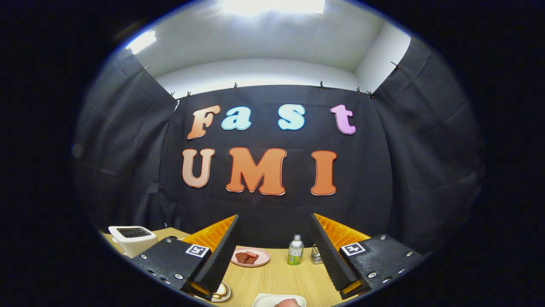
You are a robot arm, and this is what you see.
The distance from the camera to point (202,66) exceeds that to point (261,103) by 941mm.
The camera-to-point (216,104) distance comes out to 1169mm.
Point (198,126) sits 1083mm from the camera.
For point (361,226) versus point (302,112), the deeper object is point (302,112).
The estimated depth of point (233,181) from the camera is 870mm.
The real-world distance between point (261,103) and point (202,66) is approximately 2485mm.
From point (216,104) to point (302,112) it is 814mm.
